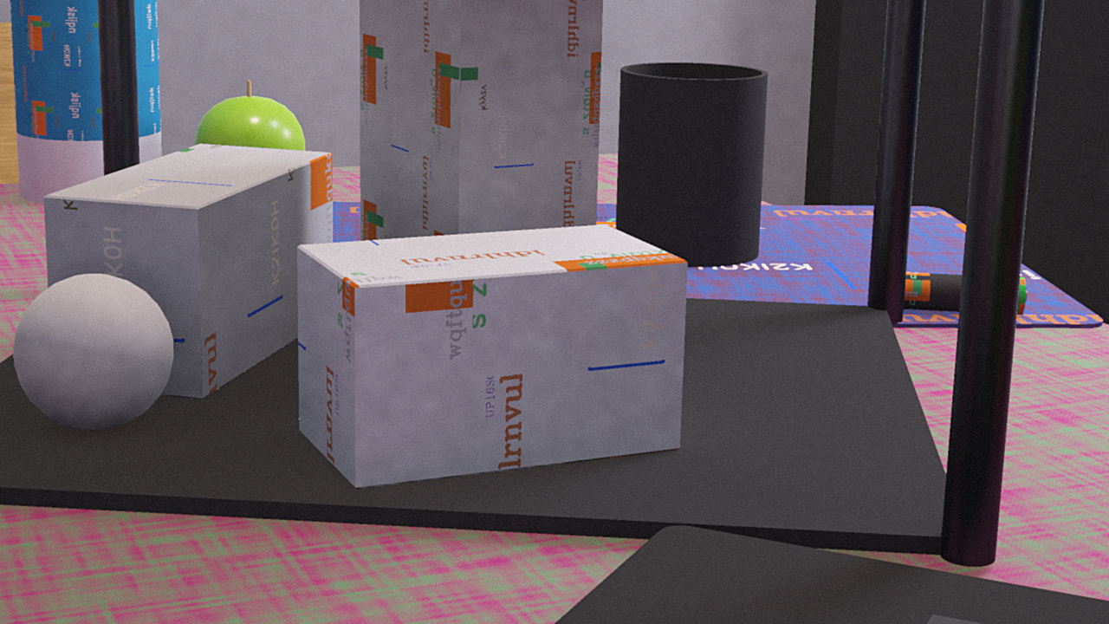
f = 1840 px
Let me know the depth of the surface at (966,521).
57.7 centimeters

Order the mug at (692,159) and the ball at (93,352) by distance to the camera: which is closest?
The ball

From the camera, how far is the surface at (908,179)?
86.4 centimeters

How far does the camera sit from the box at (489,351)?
62.6 centimeters

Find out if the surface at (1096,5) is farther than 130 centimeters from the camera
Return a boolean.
True

